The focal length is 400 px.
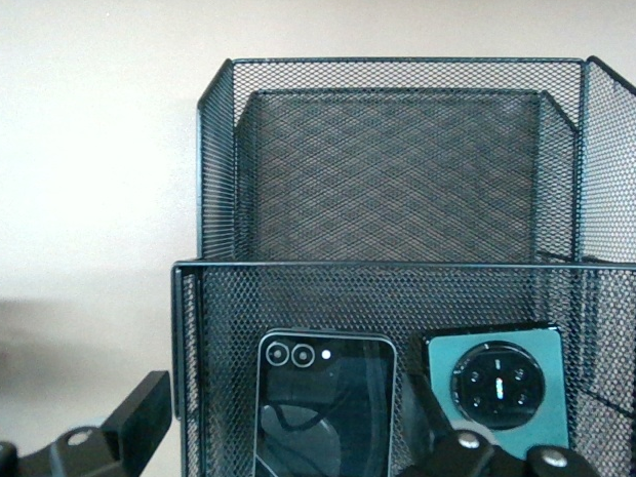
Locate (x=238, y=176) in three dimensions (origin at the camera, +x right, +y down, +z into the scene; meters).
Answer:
(-0.059, -0.045, 0.293)

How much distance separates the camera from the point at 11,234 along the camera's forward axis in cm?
35.8

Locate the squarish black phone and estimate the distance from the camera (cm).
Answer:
[324,406], 21.0 cm

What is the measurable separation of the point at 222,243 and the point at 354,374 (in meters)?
0.12

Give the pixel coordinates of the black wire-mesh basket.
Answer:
[396, 288]

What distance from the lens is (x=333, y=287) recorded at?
0.842ft

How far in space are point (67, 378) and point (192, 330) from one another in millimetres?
236

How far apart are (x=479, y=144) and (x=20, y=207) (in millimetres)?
413

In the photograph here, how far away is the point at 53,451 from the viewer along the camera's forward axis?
101mm

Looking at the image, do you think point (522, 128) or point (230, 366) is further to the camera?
point (522, 128)

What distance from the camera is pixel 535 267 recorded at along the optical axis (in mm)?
195

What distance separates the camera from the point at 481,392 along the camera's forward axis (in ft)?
0.68

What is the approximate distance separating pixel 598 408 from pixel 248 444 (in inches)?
8.53

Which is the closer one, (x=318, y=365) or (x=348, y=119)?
(x=318, y=365)

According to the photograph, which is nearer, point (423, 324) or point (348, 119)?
point (423, 324)

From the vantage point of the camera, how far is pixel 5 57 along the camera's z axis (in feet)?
1.16

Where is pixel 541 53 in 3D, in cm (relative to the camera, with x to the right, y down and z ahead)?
(19.0, -15.7, 33.5)

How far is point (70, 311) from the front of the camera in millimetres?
357

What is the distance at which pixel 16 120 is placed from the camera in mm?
355
